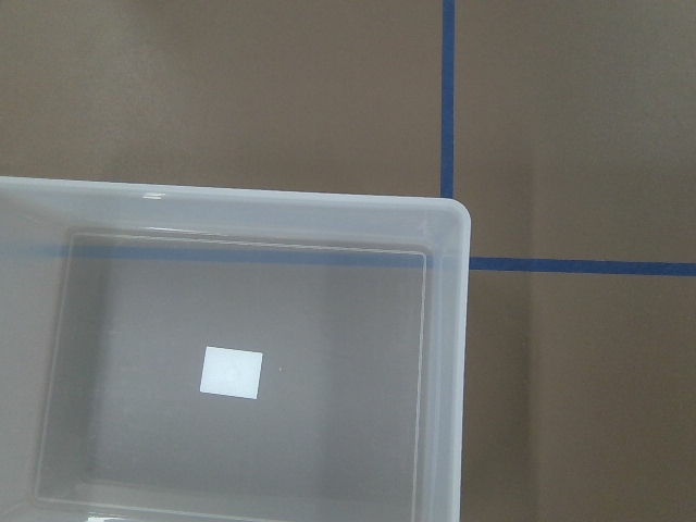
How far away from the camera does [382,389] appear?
0.39 meters

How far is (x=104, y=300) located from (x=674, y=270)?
44.6cm

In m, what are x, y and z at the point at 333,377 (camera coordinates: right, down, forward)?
(-0.012, 0.088, 0.389)

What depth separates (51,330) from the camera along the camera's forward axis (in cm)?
40.6

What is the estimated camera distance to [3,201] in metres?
0.35

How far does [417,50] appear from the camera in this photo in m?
0.42

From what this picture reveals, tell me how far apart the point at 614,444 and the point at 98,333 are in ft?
1.33

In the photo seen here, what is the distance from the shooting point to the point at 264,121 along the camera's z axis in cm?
42.1

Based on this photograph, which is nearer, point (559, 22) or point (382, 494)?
point (382, 494)

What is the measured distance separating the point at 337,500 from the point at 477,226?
234 millimetres

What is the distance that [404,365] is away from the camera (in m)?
0.39

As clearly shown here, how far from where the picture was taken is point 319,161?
1.355ft

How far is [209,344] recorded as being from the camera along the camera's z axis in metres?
0.40

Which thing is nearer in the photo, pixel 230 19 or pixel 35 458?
pixel 35 458

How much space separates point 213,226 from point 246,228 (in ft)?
0.09

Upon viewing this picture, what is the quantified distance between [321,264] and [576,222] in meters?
0.20

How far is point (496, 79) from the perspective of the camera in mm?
414

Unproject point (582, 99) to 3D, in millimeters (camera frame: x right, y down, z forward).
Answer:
(189, -133, 408)

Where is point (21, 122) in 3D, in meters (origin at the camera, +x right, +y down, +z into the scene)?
(-0.282, -0.122, 0.434)

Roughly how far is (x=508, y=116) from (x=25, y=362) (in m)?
0.43

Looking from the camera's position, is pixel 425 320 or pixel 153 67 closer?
pixel 425 320
